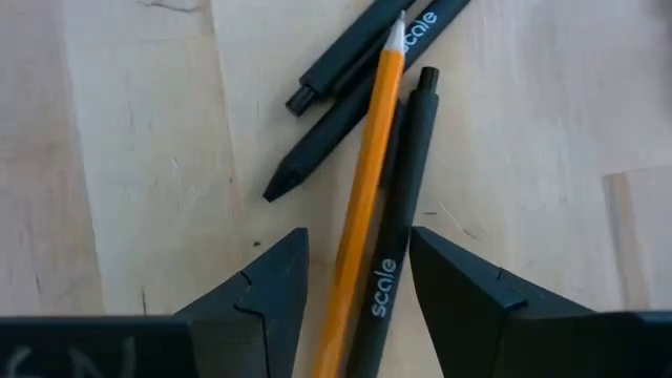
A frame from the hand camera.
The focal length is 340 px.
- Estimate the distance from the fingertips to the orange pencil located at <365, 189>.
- I estimate 0.8 inches.
